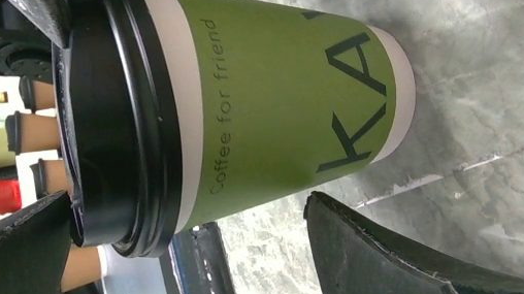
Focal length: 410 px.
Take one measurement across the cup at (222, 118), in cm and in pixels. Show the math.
Actual size ≈ 7.1 cm
Edges: (197, 224), (251, 0)
Apparent size = √((251 - 197)² + (224 - 0)²) = 230 px
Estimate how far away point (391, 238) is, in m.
0.097
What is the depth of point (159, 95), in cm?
9.5
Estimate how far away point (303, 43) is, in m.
0.122
